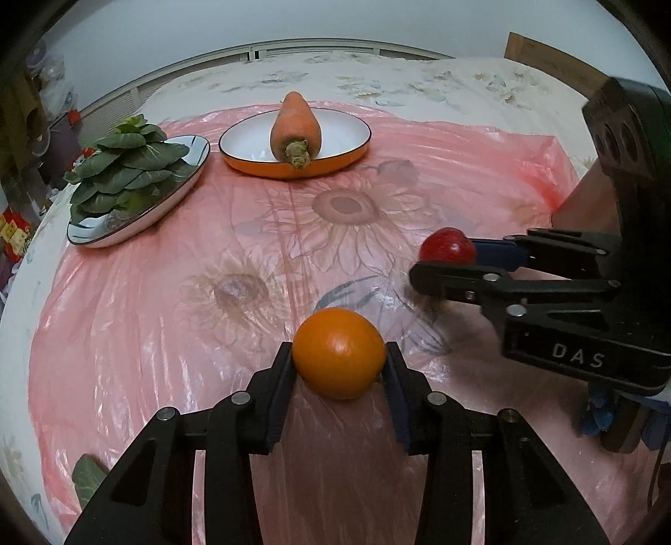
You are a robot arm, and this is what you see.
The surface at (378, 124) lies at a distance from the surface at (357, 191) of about 6.5 inches.
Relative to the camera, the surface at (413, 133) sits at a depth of 11.3 inches.
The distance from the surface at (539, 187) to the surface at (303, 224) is 13.0 inches.
